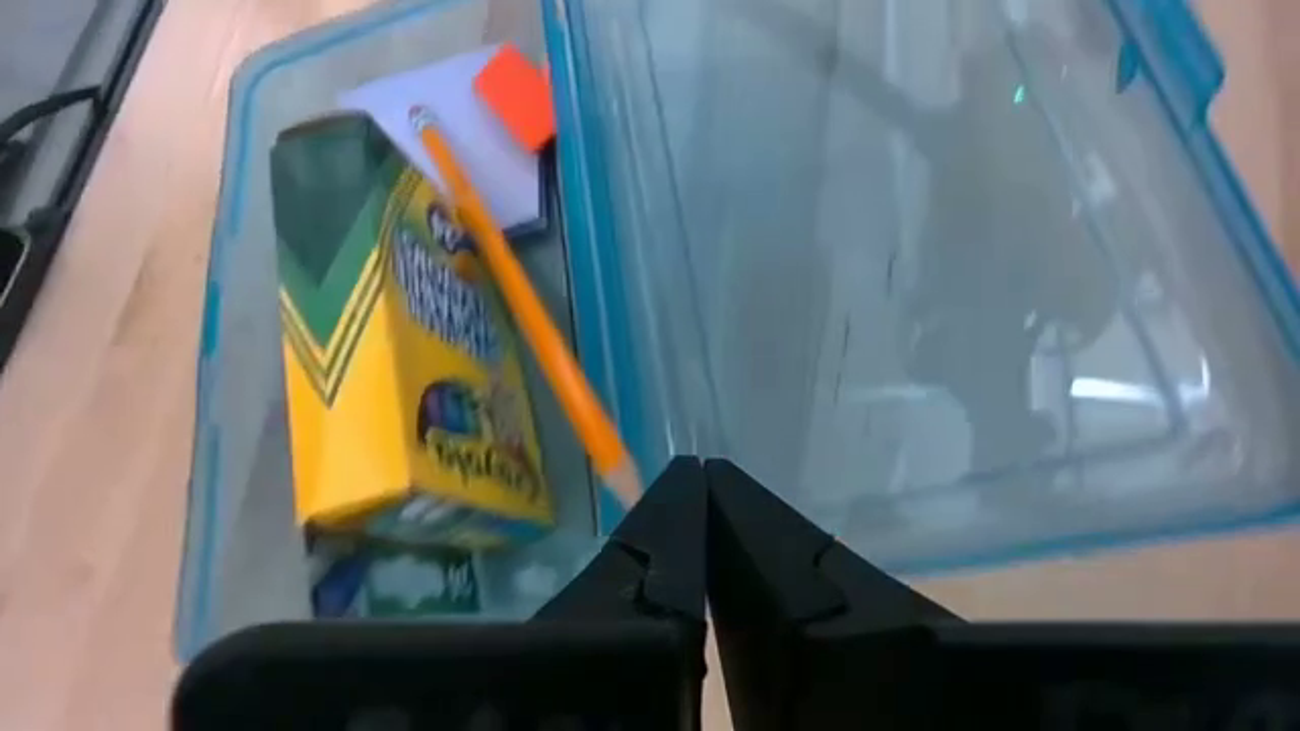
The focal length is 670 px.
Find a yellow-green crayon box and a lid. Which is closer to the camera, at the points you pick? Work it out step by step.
Yellow-green crayon box: pixel (413, 433), depth ≈ 13.5 cm
Lid: pixel (937, 295), depth ≈ 18.5 cm
Comparison: 13.5 < 18.5
Answer: yellow-green crayon box
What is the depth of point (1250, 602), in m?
0.146
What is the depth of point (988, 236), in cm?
18.6
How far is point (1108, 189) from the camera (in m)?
0.181
